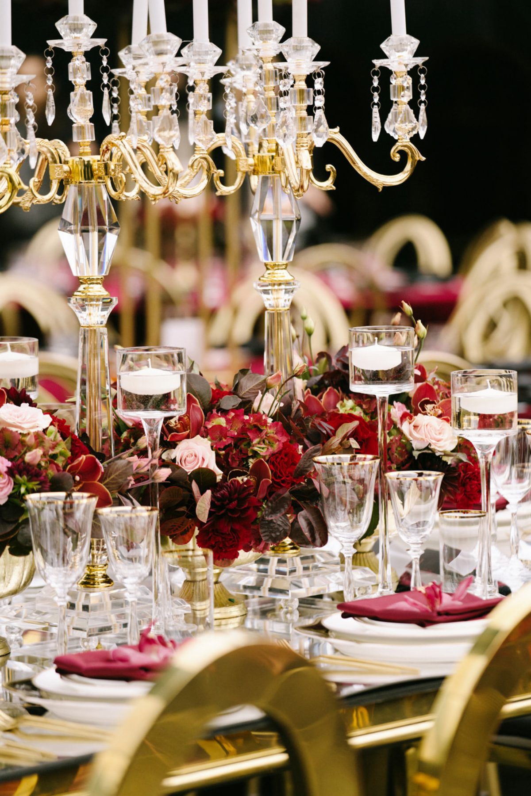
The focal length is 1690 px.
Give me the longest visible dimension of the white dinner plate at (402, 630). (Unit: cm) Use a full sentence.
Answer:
End to end, the white dinner plate at (402, 630) spans about 21.5 cm.
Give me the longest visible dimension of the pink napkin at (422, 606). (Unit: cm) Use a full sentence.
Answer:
End to end, the pink napkin at (422, 606) spans about 22.1 cm.
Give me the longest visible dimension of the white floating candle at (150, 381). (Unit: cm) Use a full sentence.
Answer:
End to end, the white floating candle at (150, 381) spans about 8.6 cm.
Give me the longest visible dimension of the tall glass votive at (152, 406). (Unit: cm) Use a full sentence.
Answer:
End to end, the tall glass votive at (152, 406) spans about 41.7 cm.
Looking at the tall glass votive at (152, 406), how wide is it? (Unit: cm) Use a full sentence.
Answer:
In reality, the tall glass votive at (152, 406) is 9.4 cm wide.
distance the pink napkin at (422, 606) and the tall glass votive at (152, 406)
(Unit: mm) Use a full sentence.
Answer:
The segment joining the pink napkin at (422, 606) and the tall glass votive at (152, 406) has a length of 487 mm.
